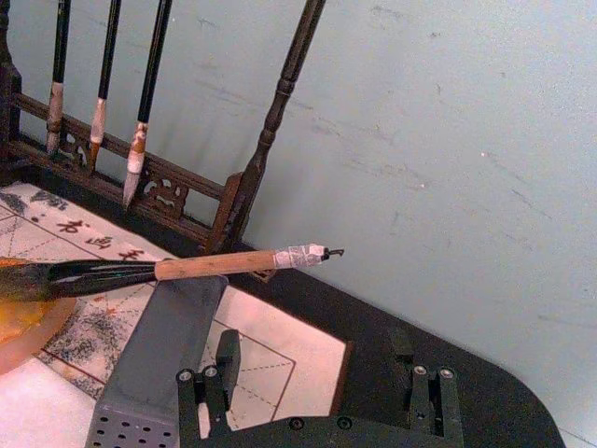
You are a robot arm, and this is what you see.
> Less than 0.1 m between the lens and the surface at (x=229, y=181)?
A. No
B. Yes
A. No
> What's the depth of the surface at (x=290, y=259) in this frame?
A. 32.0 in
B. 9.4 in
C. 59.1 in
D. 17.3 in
B. 9.4 in
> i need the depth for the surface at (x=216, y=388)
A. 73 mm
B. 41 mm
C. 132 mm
C. 132 mm
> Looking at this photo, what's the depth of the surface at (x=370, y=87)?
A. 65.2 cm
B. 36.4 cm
B. 36.4 cm
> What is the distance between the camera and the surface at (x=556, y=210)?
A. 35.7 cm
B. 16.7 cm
A. 35.7 cm
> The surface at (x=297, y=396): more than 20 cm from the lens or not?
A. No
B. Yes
B. Yes
